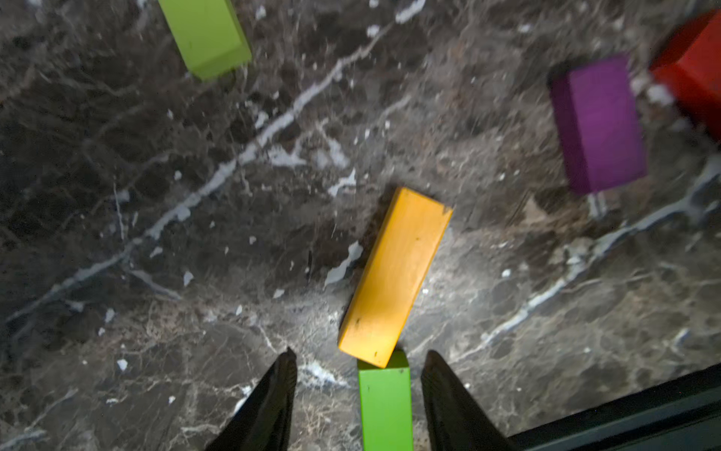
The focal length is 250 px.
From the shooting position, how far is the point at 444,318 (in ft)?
0.50

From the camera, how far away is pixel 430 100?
13.8cm

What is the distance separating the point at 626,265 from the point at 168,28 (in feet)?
0.94

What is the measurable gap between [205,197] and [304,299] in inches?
3.14

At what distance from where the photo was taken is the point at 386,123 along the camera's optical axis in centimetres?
14.0

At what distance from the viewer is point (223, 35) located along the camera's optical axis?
0.12 metres

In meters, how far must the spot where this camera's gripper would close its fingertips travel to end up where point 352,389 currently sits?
0.08

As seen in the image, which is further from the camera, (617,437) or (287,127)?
(617,437)

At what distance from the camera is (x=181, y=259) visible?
0.490ft

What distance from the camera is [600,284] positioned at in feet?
0.49

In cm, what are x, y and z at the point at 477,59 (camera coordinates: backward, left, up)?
(-13.5, -6.6, 8.0)

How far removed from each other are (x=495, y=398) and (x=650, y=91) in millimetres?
186

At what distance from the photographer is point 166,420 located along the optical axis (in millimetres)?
162

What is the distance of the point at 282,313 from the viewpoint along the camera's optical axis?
6.02 inches

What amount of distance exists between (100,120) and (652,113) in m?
0.30

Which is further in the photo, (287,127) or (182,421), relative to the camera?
(182,421)

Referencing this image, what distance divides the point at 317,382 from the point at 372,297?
6.9 centimetres

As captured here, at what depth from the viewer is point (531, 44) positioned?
134 mm

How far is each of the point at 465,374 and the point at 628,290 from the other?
10.8 centimetres

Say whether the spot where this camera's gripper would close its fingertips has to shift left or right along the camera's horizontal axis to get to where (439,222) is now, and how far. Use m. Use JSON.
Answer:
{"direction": "right", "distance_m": 0.044}

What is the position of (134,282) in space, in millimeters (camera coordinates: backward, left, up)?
(-151, 131, -36)

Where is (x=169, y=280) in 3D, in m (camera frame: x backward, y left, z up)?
(-0.151, 0.110, -0.035)

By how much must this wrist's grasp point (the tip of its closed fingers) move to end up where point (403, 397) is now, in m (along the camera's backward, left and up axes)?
(-0.048, -0.028, -0.044)

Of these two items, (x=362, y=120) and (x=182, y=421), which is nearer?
(x=362, y=120)

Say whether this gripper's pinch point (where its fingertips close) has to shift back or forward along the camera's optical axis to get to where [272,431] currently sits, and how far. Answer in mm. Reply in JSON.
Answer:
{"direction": "back", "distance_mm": 23}
